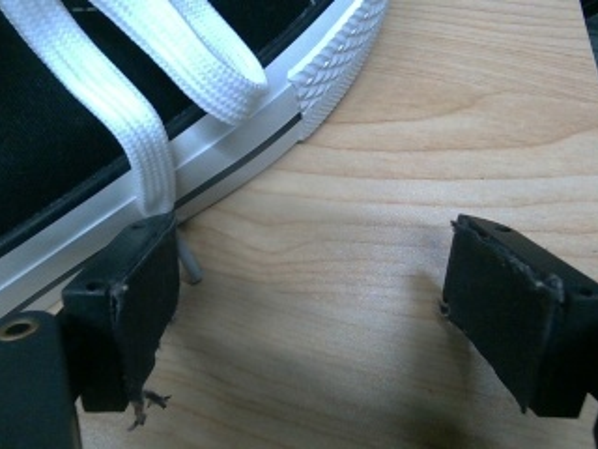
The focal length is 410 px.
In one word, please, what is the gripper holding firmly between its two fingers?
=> Nothing
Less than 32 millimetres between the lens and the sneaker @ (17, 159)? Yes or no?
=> no
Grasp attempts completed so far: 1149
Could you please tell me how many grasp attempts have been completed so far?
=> So far, 1149 grasp attempts have been completed.
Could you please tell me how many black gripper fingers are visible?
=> Two fingers
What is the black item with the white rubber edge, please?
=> A sneaker
